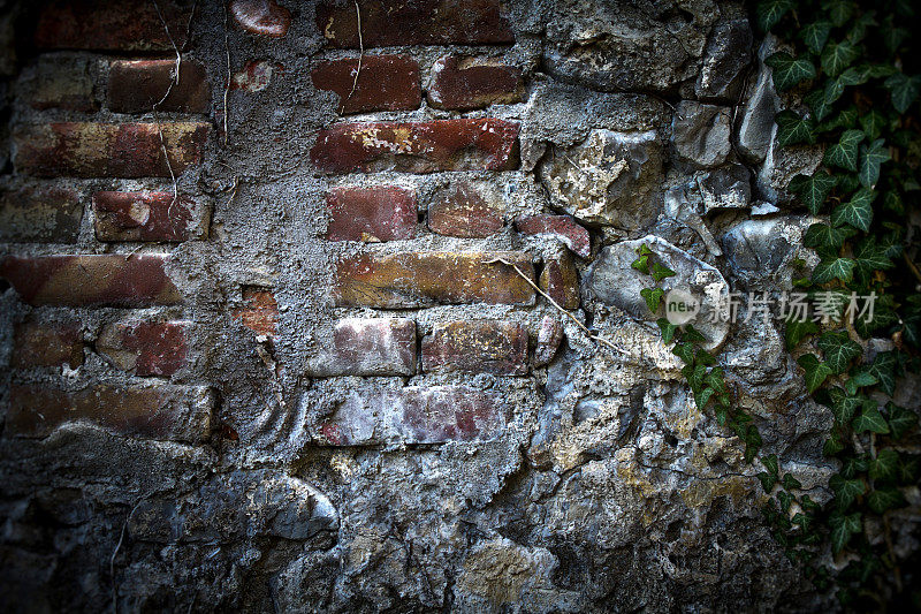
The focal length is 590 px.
What is the depth value of the dried twig @ (560, 308) in inches?
27.2 inches.
Distance of the brown brick @ (418, 146) from camera < 40 inches? (yes/no)
Yes.
How far from the camera would you say the point at (837, 38) is in inches?
25.4 inches.
What distance separates the gray stone @ (686, 279) from the camera in inches?
27.0 inches.
From the viewpoint of this shot, is the point at (39, 220) under 10 inches away? (yes/no)
No.
How far into the scene is the point at (885, 324), counting from the camera in inches?
26.0 inches.
